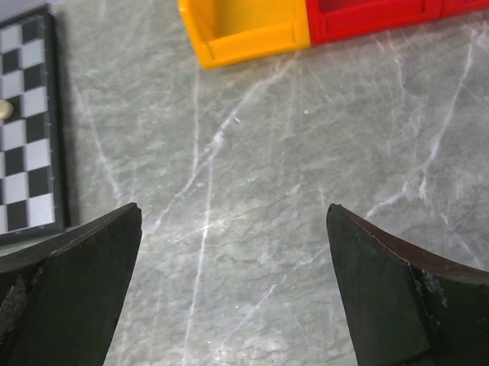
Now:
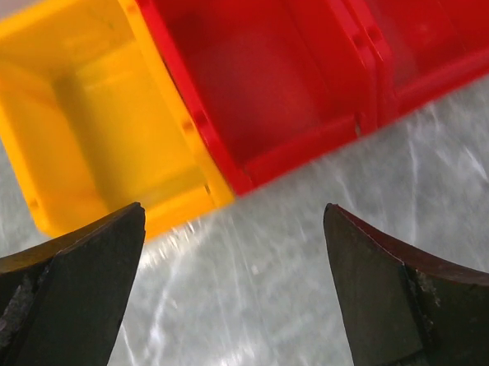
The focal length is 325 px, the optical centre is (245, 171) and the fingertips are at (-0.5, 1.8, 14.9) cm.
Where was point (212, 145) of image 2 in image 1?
out of view
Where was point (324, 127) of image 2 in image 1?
[394, 0]
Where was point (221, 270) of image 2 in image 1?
[281, 105]
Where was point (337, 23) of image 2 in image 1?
out of view
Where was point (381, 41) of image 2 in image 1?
out of view
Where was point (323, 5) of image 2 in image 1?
out of view
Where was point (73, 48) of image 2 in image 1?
out of view
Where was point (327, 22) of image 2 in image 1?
out of view
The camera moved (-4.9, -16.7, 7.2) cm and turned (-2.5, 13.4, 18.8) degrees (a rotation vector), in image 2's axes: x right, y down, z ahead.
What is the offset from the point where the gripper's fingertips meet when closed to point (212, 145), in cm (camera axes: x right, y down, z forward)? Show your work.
Same point in image 1: out of view, so can't triangulate
Depth by eye ~ 20.8 cm
Right of the camera = (x - centre x) * depth / focal length = (212 - 245) * 20.8 / 325 = -2.1 cm
Down from the camera = (y - centre y) * depth / focal length = (145 - 171) * 20.8 / 325 = -1.7 cm
From the fingertips = (right, down, depth) - fingertips = (-2.1, -1.7, 20.8) - (-0.5, 1.8, 14.9) = (-1.6, -3.5, 5.9) cm
Would the fingertips close on that exact spot? no
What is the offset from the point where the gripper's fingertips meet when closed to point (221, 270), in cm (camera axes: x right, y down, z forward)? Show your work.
Same point in image 1: (281, 105)
Lens distortion: small
Without the rotation = (281, 105) rotated by (2.5, -13.4, -18.8) degrees = (180, 94)
Disparity in y = 94 - 270 = -176 px
Pixels from centre = 94 - 171 = -77 px
Depth = (focal length * move down - pixels from centre * move ahead) / disparity = (325 * (-16.7) - (-77) * 7.2) / (-176) = (-5427.5 - (-554.4)) / (-176) = -4873.1 / (-176) = 27.7 cm
Right of the camera = (x - centre x) * depth / focal length = (221 - 245) * 27.7 / 325 = -2.0 cm
Down from the camera = (y - centre y) * depth / focal length = (270 - 171) * 27.7 / 325 = 8.4 cm
From the fingertips = (right, down, depth) - fingertips = (-2.0, 8.4, 27.7) - (-0.5, 1.8, 14.9) = (-1.5, 6.6, 12.8) cm
Would the fingertips close on that exact spot? no
